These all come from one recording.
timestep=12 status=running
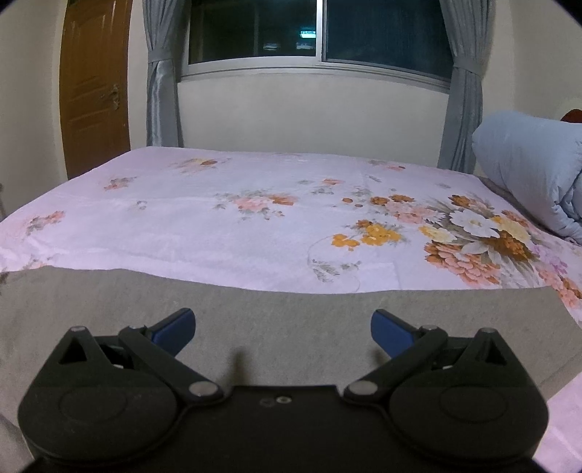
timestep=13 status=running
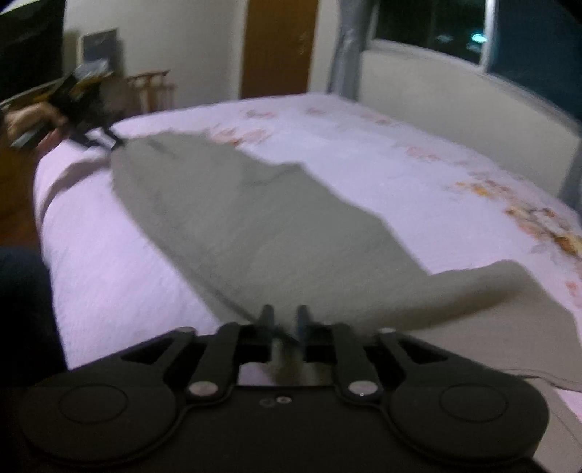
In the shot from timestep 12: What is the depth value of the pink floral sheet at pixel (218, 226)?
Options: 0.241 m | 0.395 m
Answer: 0.395 m
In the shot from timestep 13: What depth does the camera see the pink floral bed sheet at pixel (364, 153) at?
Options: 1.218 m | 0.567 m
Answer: 0.567 m
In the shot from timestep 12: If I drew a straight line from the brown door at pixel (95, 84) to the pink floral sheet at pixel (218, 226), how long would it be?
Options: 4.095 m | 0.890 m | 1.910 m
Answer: 1.910 m
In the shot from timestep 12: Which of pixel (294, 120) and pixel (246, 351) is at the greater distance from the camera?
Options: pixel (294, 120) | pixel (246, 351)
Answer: pixel (294, 120)
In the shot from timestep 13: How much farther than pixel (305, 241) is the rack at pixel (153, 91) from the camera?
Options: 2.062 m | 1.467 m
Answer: 1.467 m
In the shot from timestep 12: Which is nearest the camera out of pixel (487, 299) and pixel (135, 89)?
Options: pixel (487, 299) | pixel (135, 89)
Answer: pixel (487, 299)
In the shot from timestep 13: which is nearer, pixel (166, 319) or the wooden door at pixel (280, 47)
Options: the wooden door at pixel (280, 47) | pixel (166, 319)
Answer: pixel (166, 319)
